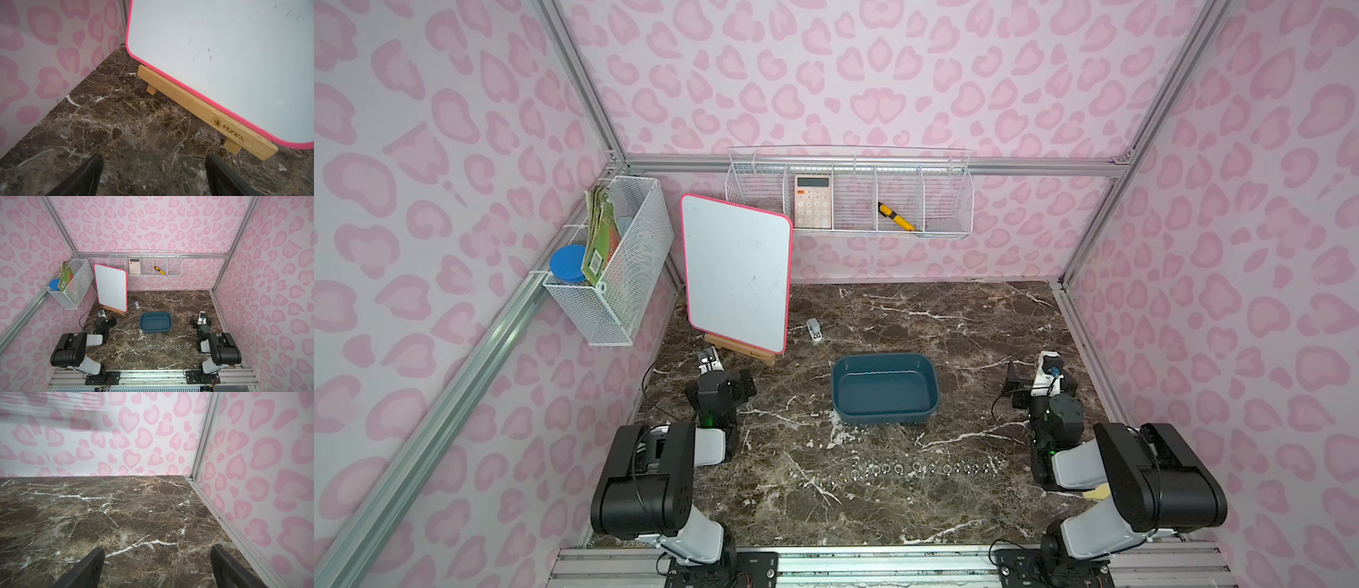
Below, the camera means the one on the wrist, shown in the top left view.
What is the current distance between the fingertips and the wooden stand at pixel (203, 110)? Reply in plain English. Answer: Right now, the wooden stand at pixel (203, 110) is 82 millimetres from the gripper tips.
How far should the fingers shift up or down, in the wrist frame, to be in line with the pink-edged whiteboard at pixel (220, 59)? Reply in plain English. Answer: The gripper's vertical error to the pink-edged whiteboard at pixel (220, 59), expressed in its own frame, is 70 millimetres up.
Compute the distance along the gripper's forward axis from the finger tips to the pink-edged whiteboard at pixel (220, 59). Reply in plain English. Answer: For the fingertips to be even with the pink-edged whiteboard at pixel (220, 59), the arm must advance 56 millimetres.
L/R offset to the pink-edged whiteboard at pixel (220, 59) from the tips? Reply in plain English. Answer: The left-right offset of the pink-edged whiteboard at pixel (220, 59) with respect to the end effector is 70 millimetres right.
